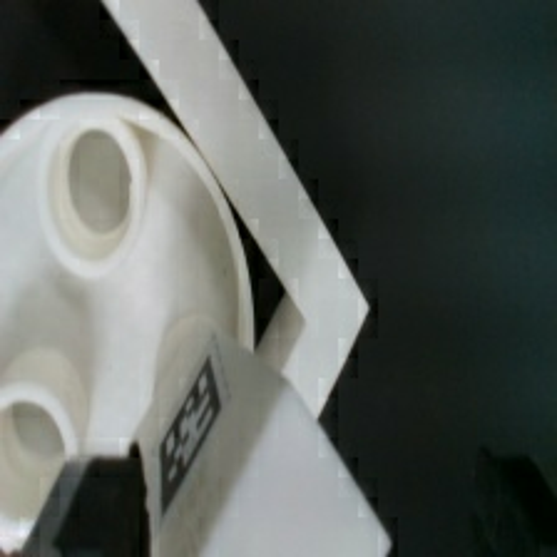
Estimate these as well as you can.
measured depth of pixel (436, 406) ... 8.4in
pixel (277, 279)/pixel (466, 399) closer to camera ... pixel (277, 279)
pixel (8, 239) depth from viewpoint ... 5.5in
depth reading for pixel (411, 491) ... 8.5in
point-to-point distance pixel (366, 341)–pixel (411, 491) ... 2.3in
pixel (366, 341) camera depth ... 7.7in
